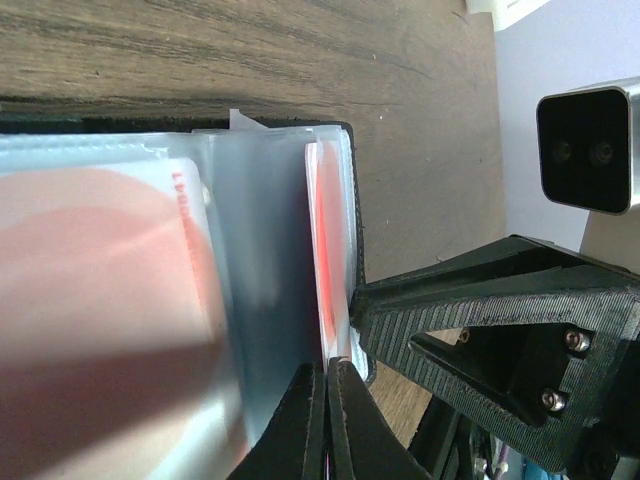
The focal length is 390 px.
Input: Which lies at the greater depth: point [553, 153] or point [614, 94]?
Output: point [553, 153]
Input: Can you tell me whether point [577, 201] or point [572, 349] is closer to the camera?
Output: point [572, 349]
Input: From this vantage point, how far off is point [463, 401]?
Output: 12.5 cm
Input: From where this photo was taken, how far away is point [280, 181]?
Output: 10.2 cm
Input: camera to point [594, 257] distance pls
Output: 14.3 cm
